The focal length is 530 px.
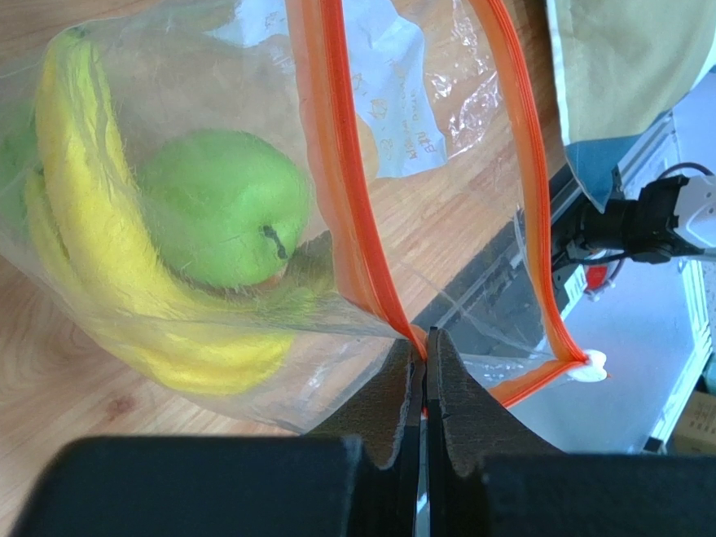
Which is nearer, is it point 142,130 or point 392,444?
point 392,444

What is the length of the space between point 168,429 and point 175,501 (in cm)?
36.0

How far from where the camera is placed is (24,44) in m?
0.297

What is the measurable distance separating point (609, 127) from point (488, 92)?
0.139m

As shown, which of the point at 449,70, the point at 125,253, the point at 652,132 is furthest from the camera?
the point at 652,132

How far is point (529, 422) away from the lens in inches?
24.49

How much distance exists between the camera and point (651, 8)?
458mm

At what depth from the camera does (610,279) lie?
70.2cm

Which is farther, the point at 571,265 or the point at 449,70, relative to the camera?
the point at 571,265

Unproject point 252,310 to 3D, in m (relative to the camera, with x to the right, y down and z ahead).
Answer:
(-0.044, 0.018, 0.236)

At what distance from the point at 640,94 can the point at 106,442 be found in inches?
22.74

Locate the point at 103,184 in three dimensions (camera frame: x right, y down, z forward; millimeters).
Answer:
(-96, -32, 215)

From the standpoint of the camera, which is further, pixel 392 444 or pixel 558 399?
pixel 558 399

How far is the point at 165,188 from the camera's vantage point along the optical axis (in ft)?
0.744

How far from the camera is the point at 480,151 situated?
51.3 centimetres

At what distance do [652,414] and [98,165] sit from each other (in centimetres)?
93.7

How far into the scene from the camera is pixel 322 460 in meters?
0.033

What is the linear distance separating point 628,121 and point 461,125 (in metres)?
0.180

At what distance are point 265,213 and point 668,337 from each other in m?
0.879

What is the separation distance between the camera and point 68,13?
0.306 metres

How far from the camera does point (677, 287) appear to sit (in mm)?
872

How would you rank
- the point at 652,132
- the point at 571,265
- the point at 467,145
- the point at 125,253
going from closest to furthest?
1. the point at 125,253
2. the point at 467,145
3. the point at 571,265
4. the point at 652,132

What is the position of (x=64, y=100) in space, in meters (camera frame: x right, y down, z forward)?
(-0.107, -0.062, 0.211)
